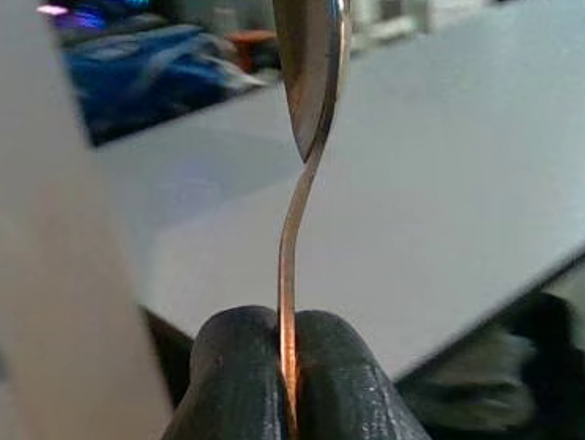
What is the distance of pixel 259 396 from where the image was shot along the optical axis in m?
0.068

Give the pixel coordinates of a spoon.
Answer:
[303,43]

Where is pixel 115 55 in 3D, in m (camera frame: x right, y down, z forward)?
(-0.271, -0.250, 0.986)

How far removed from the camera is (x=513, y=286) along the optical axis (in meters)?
0.403

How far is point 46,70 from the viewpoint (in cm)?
32.7

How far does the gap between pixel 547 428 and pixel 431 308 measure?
649 millimetres

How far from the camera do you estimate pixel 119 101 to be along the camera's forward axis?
38.40 inches

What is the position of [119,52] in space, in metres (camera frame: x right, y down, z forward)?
(-0.268, -0.257, 0.994)

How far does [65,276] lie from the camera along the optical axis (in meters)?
0.361

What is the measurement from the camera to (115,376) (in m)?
0.399

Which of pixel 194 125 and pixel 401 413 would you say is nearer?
pixel 401 413

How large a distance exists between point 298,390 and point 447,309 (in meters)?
0.331

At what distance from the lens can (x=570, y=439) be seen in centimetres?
92.6

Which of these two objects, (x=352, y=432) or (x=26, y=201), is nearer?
(x=352, y=432)

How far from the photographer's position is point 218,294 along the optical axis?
1.462 feet

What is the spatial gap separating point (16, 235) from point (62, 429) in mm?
133

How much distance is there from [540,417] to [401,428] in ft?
3.173

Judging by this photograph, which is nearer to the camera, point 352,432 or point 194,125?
point 352,432
